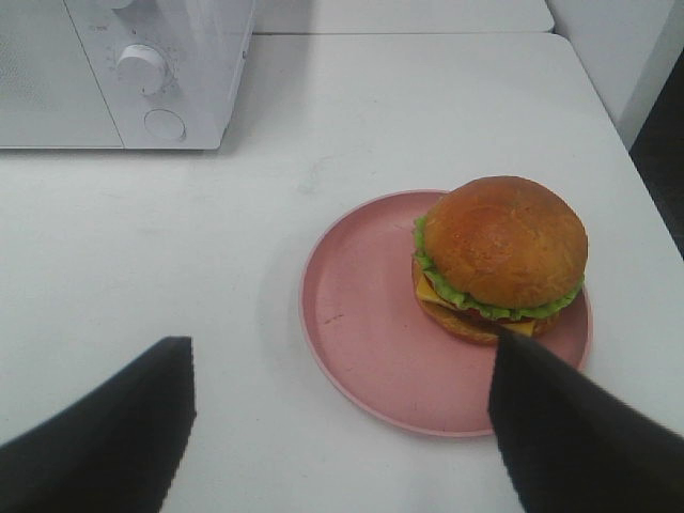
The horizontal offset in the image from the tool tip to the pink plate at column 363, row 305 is 23 mm right.
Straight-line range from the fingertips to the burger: 241 mm.
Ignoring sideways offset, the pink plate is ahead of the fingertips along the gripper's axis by 268 mm.
